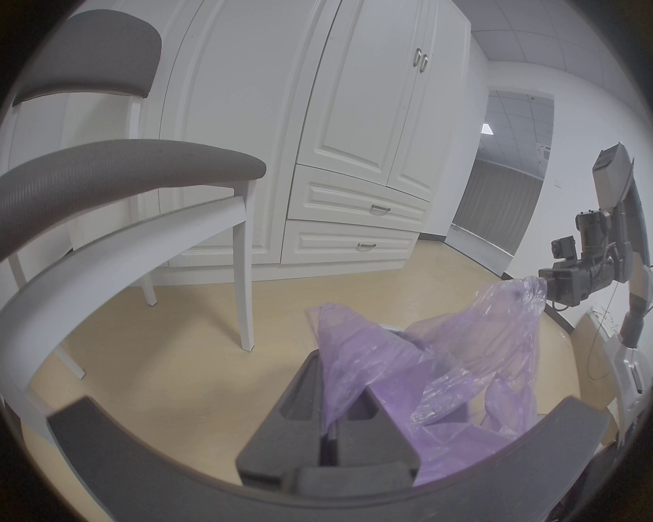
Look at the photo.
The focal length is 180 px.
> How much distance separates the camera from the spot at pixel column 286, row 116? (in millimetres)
That's 407 mm.
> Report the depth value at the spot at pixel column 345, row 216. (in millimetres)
The camera is 681 mm from the spot at pixel column 345, row 216.
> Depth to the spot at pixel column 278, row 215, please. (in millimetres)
About 564 mm from the camera.
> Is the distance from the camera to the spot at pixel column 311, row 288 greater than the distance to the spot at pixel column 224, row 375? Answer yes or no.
Yes
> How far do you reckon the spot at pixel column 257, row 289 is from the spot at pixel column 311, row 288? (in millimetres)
Close to 214 mm.
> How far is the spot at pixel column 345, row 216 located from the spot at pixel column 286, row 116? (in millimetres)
~411 mm
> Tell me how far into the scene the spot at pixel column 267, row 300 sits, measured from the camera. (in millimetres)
It's 596 mm away.
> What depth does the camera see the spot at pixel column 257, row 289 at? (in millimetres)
633 mm from the camera.
